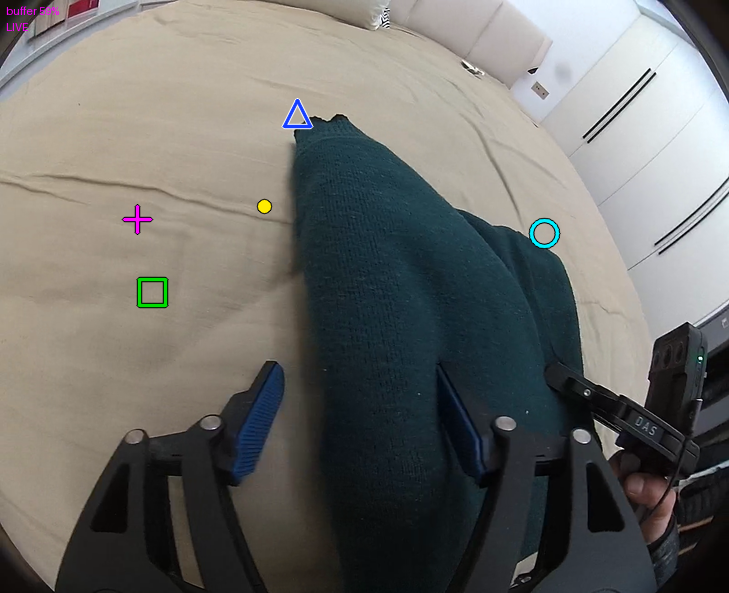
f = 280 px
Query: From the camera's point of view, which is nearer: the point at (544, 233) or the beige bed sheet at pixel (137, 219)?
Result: The nearer one is the beige bed sheet at pixel (137, 219).
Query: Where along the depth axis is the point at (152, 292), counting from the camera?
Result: Somewhere near 14.2 centimetres.
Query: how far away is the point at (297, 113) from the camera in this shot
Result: I'd say 27.2 centimetres.
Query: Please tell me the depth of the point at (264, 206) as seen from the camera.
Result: 19.8 centimetres or so.
